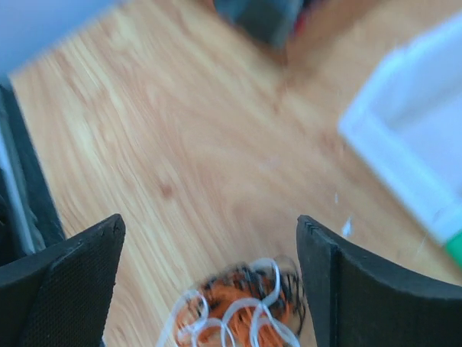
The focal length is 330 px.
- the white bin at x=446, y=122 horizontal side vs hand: Right
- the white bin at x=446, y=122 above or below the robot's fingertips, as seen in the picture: Above
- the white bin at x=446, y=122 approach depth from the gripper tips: 14.3 centimetres
